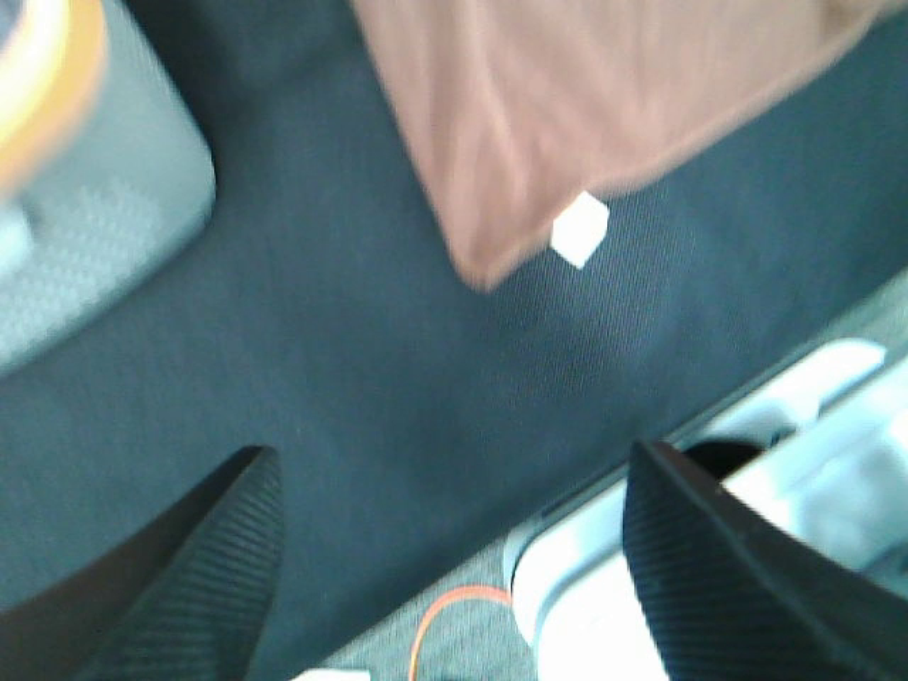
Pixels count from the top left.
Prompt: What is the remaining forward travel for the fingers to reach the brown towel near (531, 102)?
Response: 0.315 m

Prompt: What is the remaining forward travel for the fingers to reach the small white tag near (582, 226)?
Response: 0.280 m

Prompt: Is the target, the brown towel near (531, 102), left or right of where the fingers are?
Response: right

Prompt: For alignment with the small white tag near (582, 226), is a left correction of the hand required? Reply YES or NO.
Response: NO

